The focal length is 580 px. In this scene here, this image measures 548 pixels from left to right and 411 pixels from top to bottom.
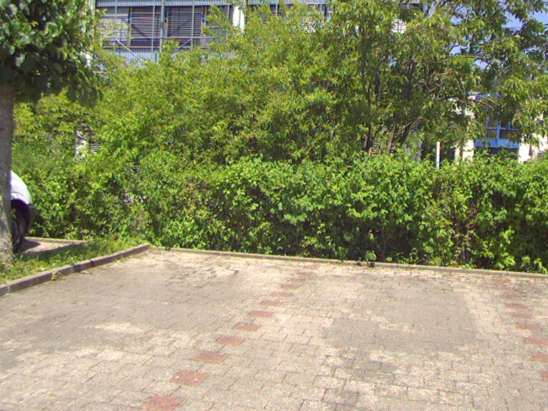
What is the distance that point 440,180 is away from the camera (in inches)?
316

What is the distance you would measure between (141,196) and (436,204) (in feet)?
14.8

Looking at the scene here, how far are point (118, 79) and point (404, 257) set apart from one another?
6.21m

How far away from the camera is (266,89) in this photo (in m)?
9.02

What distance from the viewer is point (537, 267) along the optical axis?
24.8ft

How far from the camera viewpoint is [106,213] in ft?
30.4

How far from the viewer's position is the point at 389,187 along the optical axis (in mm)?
7821

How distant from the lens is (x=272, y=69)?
8.78 meters

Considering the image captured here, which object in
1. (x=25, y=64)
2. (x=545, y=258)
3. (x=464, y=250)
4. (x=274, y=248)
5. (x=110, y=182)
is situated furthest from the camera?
(x=110, y=182)

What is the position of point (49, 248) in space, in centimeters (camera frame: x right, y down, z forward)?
(-284, 51, 742)

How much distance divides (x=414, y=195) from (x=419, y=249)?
83cm

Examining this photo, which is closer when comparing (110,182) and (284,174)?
(284,174)

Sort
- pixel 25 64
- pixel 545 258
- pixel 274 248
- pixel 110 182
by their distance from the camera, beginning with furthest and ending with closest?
pixel 110 182
pixel 274 248
pixel 545 258
pixel 25 64

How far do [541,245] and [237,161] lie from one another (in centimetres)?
438

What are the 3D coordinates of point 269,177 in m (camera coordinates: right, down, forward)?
(-0.06, -0.41, 8.46)

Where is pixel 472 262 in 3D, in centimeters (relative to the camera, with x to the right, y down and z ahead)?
(276, 75, 809)

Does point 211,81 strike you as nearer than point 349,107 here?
No

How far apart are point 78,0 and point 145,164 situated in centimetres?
315

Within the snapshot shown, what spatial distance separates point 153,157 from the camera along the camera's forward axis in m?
9.51

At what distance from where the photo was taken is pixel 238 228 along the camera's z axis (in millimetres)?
9033

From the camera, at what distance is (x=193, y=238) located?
29.4 ft

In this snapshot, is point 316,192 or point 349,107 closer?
point 316,192

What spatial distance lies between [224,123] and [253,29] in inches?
66.6
